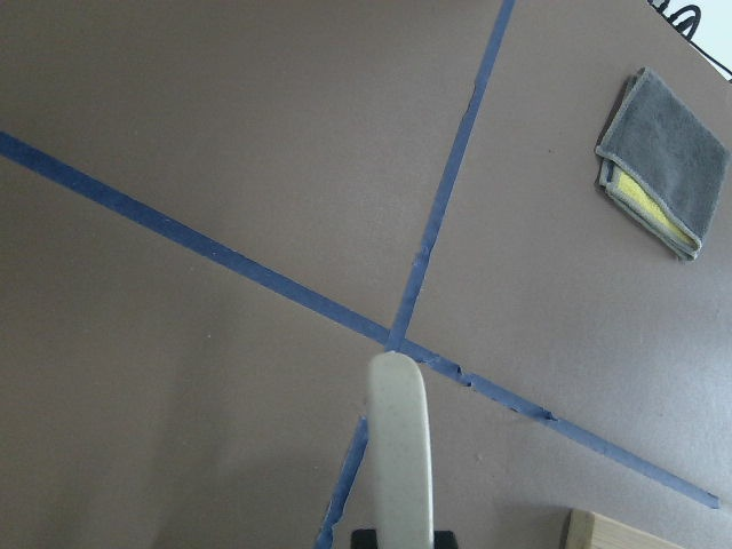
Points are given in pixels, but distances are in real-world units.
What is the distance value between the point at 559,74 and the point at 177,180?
308 millimetres

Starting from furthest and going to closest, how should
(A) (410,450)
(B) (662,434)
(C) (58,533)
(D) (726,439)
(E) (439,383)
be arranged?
1. (D) (726,439)
2. (B) (662,434)
3. (E) (439,383)
4. (C) (58,533)
5. (A) (410,450)

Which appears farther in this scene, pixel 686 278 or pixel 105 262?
pixel 686 278

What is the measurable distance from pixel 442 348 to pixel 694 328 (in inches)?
10.19

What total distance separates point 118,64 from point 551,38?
322mm

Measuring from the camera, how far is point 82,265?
243mm

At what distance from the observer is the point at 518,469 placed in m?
0.338

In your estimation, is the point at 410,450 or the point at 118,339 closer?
the point at 410,450

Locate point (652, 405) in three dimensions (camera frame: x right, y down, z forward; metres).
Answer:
(0.219, 0.098, 0.407)

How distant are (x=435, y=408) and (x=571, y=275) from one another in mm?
152

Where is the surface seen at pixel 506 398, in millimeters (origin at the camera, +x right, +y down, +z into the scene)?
(90, 78, 342)

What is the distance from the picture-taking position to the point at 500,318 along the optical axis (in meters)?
0.350

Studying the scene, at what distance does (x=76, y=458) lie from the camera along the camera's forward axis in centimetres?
23.0

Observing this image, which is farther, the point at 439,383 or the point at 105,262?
the point at 439,383

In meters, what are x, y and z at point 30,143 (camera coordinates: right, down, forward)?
(-0.153, -0.061, 0.241)

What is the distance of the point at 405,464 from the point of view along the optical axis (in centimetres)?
14.5

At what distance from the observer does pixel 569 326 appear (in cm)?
37.9

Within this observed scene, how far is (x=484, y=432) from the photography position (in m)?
0.330

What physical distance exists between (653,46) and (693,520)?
1.335ft

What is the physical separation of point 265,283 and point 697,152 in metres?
0.406

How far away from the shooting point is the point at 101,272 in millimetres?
246

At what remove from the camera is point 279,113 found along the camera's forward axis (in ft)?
0.986

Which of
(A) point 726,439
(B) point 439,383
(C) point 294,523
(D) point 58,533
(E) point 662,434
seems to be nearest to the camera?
(D) point 58,533
